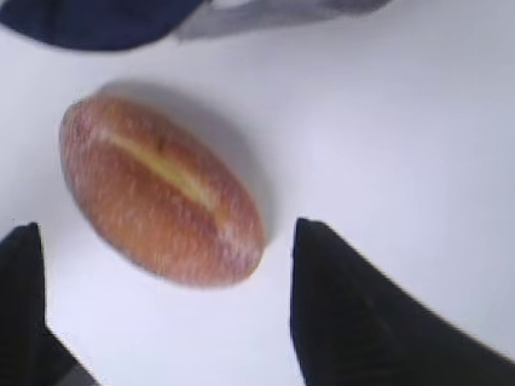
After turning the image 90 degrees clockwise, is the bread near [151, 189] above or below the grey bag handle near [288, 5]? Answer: above
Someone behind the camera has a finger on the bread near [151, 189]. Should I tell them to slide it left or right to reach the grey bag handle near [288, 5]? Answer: right
